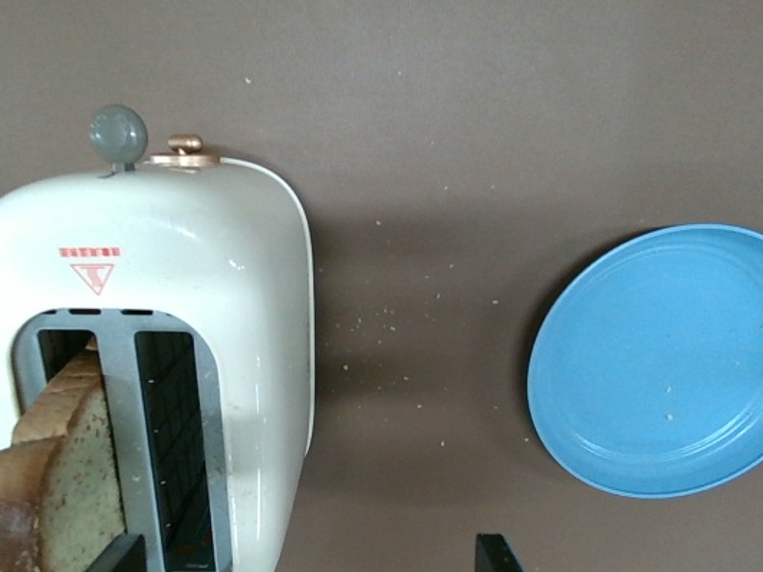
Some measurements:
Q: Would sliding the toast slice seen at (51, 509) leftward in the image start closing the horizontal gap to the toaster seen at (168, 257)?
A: No
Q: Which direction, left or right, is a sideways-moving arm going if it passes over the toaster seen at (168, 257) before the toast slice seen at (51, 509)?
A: Left
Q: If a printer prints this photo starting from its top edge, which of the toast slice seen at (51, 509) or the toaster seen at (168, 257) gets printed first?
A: The toaster
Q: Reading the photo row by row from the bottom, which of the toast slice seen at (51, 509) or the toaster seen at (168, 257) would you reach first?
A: The toast slice
